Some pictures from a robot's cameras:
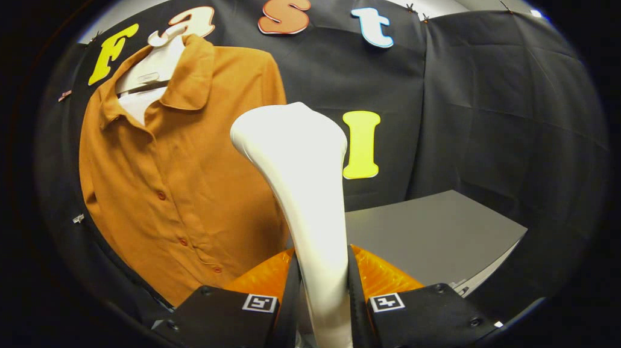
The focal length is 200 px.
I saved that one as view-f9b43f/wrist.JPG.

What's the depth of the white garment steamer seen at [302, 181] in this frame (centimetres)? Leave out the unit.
11.3
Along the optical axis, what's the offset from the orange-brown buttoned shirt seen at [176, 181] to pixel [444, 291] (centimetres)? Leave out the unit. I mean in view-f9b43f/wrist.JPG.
-18.7
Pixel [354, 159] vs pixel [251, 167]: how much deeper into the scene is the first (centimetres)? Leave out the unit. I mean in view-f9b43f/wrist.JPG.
57.0
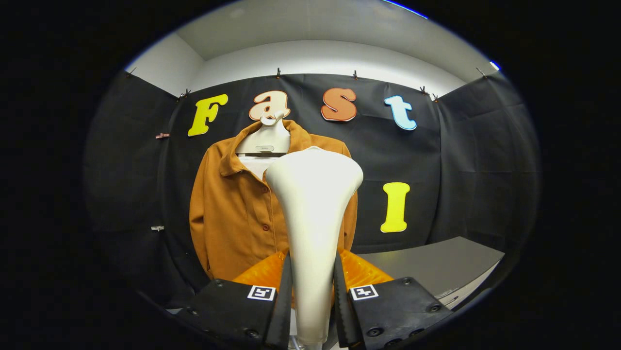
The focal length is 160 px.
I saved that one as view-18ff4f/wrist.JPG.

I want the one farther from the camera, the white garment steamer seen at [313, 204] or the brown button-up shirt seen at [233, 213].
brown button-up shirt
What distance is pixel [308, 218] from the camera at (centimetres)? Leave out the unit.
11.4
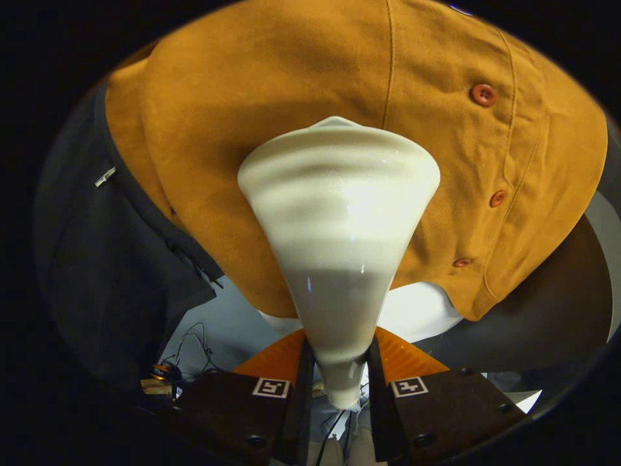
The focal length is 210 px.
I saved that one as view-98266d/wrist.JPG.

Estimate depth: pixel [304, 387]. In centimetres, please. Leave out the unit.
6.8
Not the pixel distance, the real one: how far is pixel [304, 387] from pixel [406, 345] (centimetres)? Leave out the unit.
6.7
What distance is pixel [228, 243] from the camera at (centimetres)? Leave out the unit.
12.2
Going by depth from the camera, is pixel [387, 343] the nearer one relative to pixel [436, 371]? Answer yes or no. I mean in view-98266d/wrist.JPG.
no
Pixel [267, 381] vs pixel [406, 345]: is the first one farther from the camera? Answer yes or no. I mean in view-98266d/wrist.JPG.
no
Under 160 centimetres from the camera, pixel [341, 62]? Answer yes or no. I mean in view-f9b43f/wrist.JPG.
yes
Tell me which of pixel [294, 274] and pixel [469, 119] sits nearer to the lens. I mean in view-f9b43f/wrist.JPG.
pixel [294, 274]
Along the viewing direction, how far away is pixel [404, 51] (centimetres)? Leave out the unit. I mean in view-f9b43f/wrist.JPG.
71.4
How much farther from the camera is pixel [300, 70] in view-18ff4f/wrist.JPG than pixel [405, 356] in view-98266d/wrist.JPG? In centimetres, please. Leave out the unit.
76.7
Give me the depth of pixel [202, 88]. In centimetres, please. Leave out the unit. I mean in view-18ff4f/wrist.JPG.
87.0
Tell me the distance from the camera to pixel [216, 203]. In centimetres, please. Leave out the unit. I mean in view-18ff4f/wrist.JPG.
32.6
